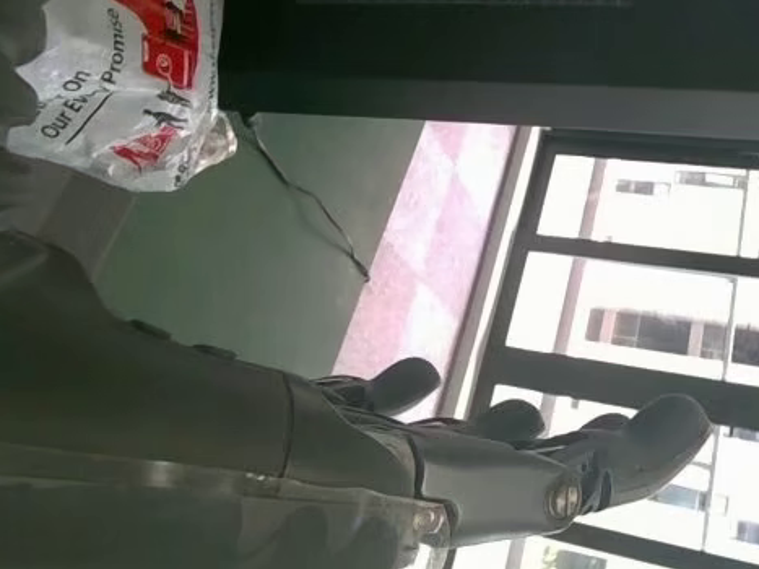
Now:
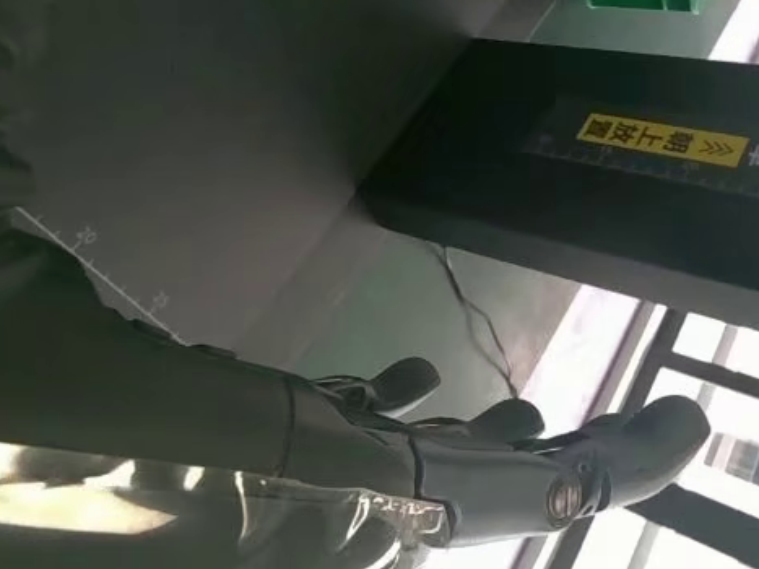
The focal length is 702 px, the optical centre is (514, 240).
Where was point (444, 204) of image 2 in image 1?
[224, 66]
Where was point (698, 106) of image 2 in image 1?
out of view
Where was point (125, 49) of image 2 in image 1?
out of view
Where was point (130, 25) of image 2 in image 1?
out of view
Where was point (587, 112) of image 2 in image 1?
out of view
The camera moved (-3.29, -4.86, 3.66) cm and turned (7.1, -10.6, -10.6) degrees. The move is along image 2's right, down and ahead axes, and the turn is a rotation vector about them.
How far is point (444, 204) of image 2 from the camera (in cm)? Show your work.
Same point in image 1: (224, 66)
Lens distortion: small
Corrected for the turn = (224, 66) rotated by (-7.1, 10.6, 10.6) degrees = (397, 128)
Shift in y = 128 - 204 = -76 px
Pixels from centre = 128 - 240 = -112 px
Depth = (focal length * move down - pixels from centre * move ahead) / shift = (702 * (-4.86) - (-112) * 3.66) / (-76) = (-3411.72 - (-409.92)) / (-76) = -3001.8 / (-76) = 39.5 cm
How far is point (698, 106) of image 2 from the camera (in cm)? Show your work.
Same point in image 1: out of view, so can't triangulate
Depth ≈ 37.4 cm
